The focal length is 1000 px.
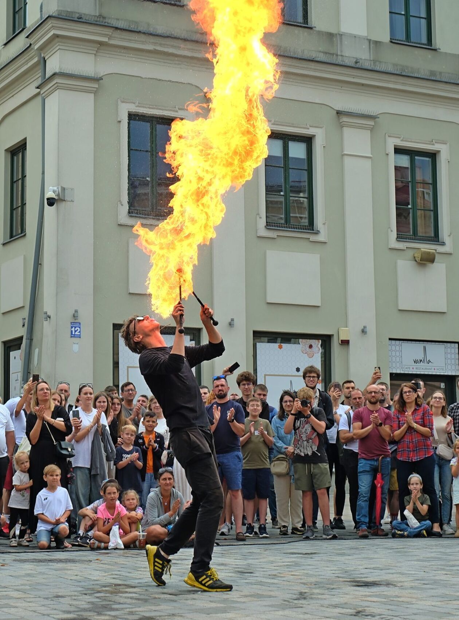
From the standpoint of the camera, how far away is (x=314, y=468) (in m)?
12.0

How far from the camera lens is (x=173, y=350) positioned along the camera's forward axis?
7180 millimetres

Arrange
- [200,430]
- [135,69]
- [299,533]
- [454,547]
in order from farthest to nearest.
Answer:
[135,69] > [299,533] > [454,547] > [200,430]

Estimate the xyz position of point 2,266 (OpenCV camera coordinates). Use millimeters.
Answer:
(-4345, -822, 19094)

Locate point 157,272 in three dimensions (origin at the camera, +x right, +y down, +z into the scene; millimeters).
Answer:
(-608, -313, 8398)

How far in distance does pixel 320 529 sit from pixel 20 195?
9.65 m

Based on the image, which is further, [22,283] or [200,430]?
[22,283]

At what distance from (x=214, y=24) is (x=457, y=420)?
5.99 meters

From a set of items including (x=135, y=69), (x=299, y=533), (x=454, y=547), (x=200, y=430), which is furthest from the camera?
(x=135, y=69)

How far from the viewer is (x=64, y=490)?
36.7ft

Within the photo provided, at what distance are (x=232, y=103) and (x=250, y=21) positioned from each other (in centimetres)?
156

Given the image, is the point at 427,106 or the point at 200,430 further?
the point at 427,106

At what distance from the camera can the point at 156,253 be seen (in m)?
8.60

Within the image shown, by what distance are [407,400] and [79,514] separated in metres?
4.35

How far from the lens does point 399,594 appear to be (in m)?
6.75

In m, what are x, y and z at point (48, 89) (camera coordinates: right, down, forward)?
(-3.21, -3.91, 17.69)

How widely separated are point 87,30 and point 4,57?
3.10 m

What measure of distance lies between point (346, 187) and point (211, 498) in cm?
1304

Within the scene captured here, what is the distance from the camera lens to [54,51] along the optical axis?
17.6 m

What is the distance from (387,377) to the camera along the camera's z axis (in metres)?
19.4

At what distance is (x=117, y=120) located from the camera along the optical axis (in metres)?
17.7

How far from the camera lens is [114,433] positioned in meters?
12.6
